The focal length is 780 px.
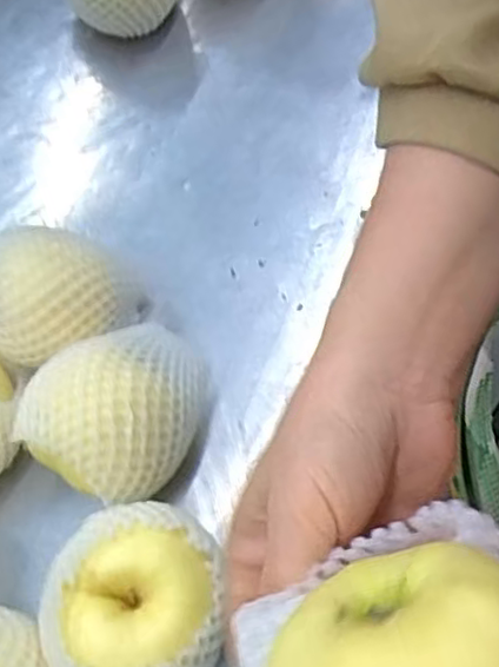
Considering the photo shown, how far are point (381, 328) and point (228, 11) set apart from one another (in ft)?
1.469

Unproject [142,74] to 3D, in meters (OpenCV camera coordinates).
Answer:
(-0.083, -0.202, 0.596)

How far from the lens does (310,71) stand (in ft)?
1.927

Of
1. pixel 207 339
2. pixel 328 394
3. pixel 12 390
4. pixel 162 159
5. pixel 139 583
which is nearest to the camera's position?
pixel 328 394

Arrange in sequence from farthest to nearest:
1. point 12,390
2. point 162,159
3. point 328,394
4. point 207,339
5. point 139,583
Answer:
point 162,159 → point 207,339 → point 12,390 → point 139,583 → point 328,394

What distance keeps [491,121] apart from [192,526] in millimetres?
234

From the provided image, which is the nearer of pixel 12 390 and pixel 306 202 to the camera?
pixel 12 390

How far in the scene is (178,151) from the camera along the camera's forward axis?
0.564m

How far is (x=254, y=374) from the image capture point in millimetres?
495

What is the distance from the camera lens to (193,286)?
1.722 feet

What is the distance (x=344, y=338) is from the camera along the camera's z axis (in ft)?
0.867

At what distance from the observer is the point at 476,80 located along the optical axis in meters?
0.275

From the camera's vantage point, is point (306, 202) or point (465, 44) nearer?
point (465, 44)

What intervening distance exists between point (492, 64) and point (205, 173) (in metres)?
0.312

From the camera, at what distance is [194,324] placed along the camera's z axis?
1.688 ft

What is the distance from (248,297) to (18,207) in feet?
0.596

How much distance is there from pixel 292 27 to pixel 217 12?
6.4cm

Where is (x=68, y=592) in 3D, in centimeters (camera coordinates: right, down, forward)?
(-8.5, 12.1, 37.0)

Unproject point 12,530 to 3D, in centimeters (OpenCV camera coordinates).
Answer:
(-14.4, 11.8, 47.4)

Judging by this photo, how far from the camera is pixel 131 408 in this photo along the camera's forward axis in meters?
0.406

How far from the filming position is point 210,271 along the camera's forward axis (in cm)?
53.0

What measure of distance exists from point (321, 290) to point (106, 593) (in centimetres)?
23.6

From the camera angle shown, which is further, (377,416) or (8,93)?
(8,93)
